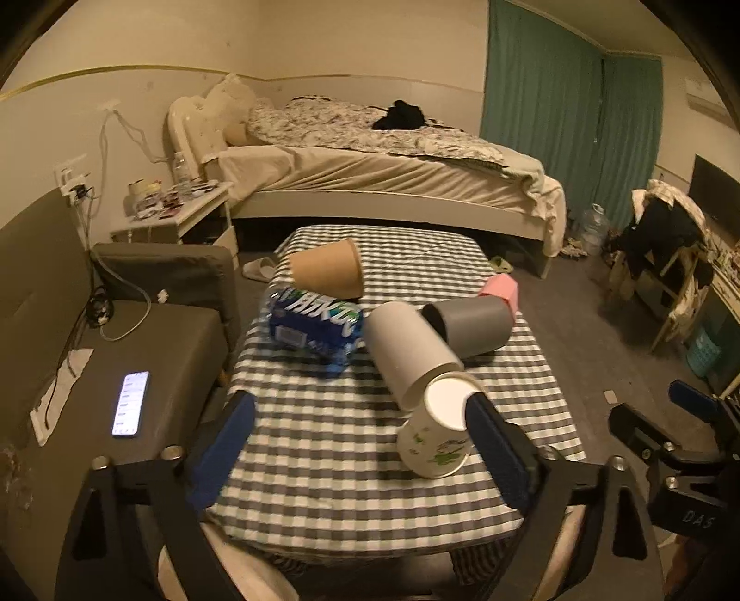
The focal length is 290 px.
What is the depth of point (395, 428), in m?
0.260
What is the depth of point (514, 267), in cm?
156.1
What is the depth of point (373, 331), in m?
0.288
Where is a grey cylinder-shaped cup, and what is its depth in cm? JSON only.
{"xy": [474, 326], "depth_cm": 29.2}
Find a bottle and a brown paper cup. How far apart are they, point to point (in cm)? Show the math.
Bottle: pixel (181, 174), depth ≈ 82.9 cm
Brown paper cup: pixel (329, 270), depth ≈ 35.0 cm
Gap across the image ≈ 80.5 cm
Depth gap = 82.9 - 35.0 = 47.9 cm
Distance = √(gap across the image² + depth gap²) = √(80.5² + 47.9²) = 93.7 cm
